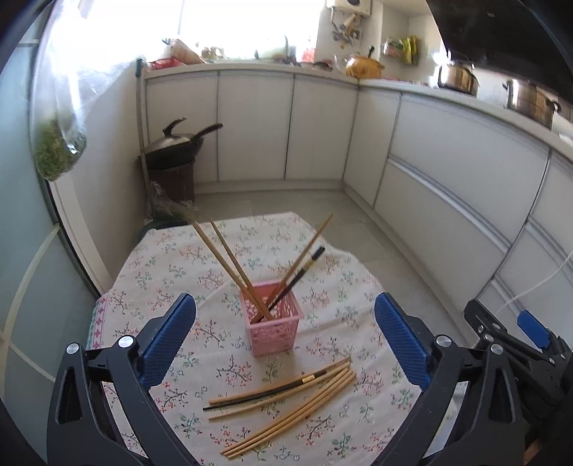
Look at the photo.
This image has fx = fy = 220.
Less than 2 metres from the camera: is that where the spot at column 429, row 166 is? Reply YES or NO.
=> YES
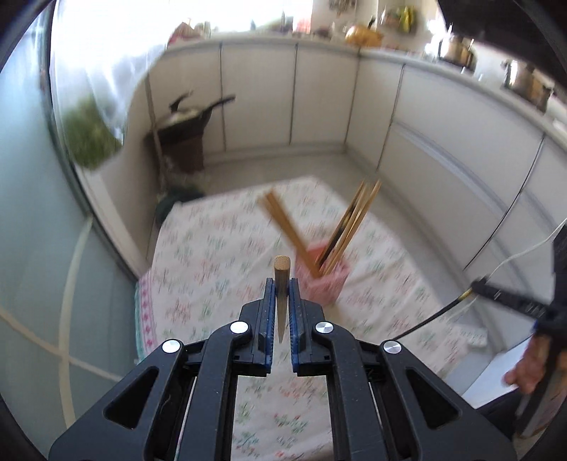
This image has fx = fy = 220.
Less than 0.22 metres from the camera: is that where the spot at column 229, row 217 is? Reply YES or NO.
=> NO
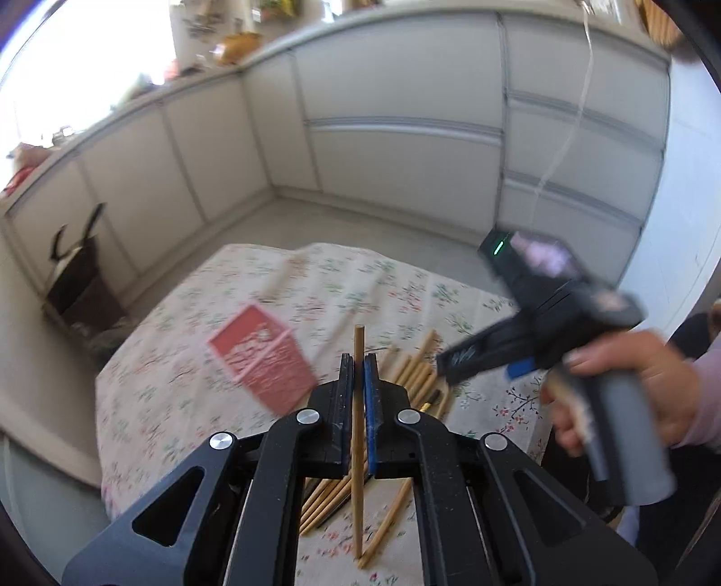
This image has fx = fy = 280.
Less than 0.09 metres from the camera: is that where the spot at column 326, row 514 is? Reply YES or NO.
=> NO
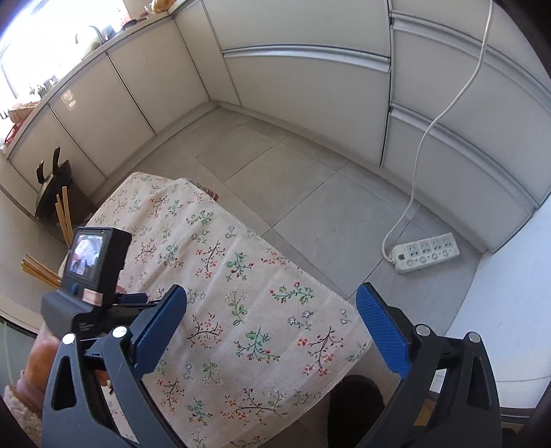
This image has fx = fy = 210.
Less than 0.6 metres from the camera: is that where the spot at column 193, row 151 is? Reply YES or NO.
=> NO
